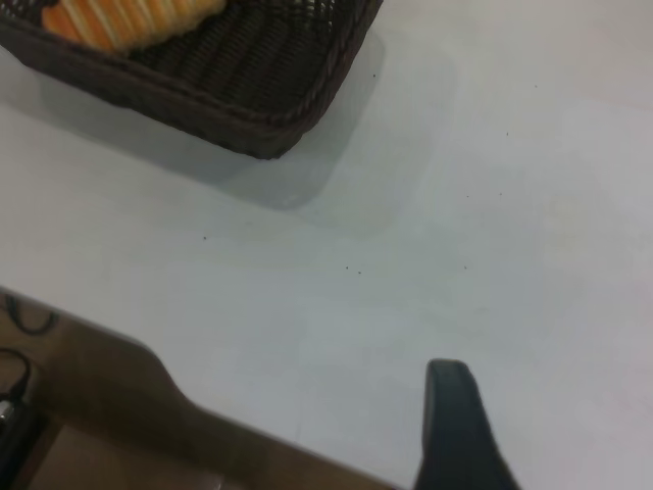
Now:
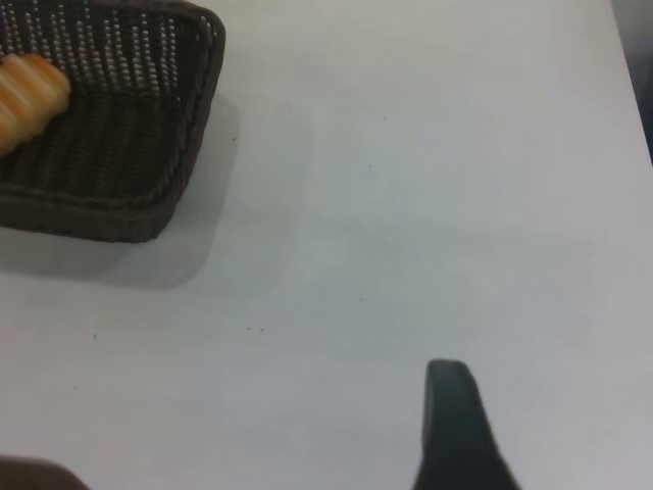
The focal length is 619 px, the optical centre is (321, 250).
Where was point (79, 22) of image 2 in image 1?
out of view
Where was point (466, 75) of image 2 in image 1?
[637, 58]
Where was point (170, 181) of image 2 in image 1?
[310, 105]
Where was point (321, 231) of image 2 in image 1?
[441, 189]
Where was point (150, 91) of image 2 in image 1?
[304, 10]
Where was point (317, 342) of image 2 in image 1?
[411, 298]
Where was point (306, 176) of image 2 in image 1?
[439, 129]
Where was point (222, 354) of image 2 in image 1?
[317, 285]
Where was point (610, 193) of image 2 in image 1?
out of view
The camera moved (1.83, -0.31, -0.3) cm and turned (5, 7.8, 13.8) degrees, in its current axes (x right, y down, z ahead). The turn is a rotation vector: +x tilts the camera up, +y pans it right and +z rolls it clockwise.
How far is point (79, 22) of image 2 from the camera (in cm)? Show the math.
In image 1: out of view, so can't triangulate
Depth ≈ 49.9 cm
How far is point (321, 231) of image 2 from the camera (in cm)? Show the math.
In image 1: (441, 189)
Lens distortion: small
Corrected for the turn = (441, 189) rotated by (-5, -7.8, -13.8) degrees = (344, 227)
Shift in x = 344 - 321 = 23 px
Pixels from centre = 344 - 321 = 23 px
Depth = (focal length · move right - pixels from centre · move ahead) / shift = (619 · 1.83 - 23 · (-0.3)) / 23 = (1132.77 - (-6.9)) / 23 = 1139.67 / 23 = 49.6 cm
